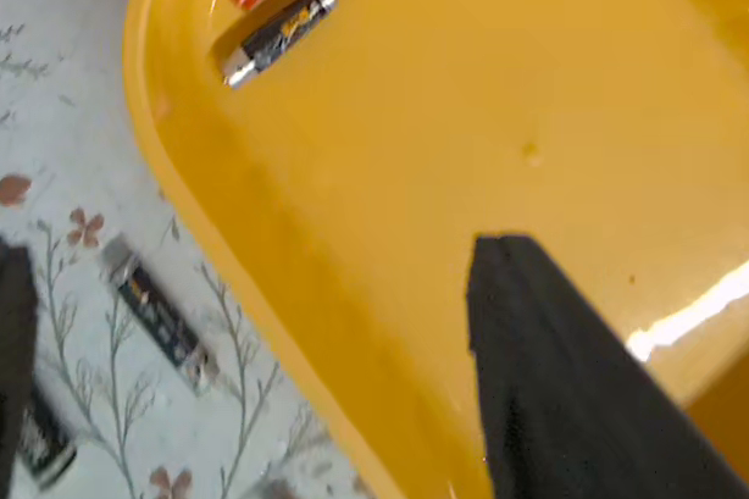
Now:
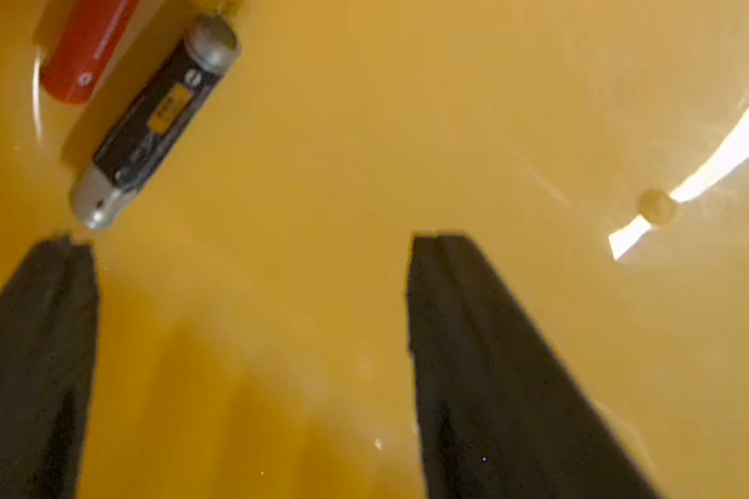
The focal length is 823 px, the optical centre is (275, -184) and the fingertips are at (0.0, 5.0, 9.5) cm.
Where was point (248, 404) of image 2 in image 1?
[287, 223]
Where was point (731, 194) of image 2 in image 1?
[574, 150]
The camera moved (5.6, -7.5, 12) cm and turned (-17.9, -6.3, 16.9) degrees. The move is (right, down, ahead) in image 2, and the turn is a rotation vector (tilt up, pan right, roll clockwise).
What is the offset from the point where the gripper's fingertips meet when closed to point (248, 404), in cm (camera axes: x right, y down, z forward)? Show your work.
In image 1: (287, 223)
Lens distortion: small
With the camera's turn undone = (287, 223) rotated by (17.9, 6.3, -16.9) degrees = (445, -87)
Shift in y = -87 - 404 = -491 px
Pixels from centre = -87 - (-184) = 97 px
Depth = (focal length * move down - pixels from centre * move ahead) / shift = (823 * (-7.5) - 97 * 12) / (-491) = (-6172.5 - 1164) / (-491) = -7336.5 / (-491) = 14.9 cm
Right of the camera ~ -0.5 cm
Down from the camera ~ 10.0 cm
From the fingertips = (right, down, depth) - fingertips = (-0.5, 10.0, 14.9) - (0.0, 5.0, 9.5) = (-0.5, 5.0, 5.4) cm
Between the fingers? no
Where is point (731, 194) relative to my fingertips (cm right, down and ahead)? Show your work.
In image 1: (574, 150)
Lens distortion: small
With the camera's turn undone = (574, 150) rotated by (17.9, 6.3, -16.9) degrees = (708, -222)
Shift in y = -222 - 194 = -416 px
Pixels from centre = -222 - (-184) = -38 px
Depth = (focal length * move down - pixels from centre * move ahead) / shift = (823 * (-7.5) - (-38) * 12) / (-416) = (-6172.5 - (-456)) / (-416) = -5716.5 / (-416) = 13.7 cm
Right of the camera ~ 7.6 cm
Down from the camera ~ 5.9 cm
From the fingertips = (right, down, depth) - fingertips = (7.6, 5.9, 13.7) - (0.0, 5.0, 9.5) = (7.6, 0.9, 4.2) cm
Between the fingers? no
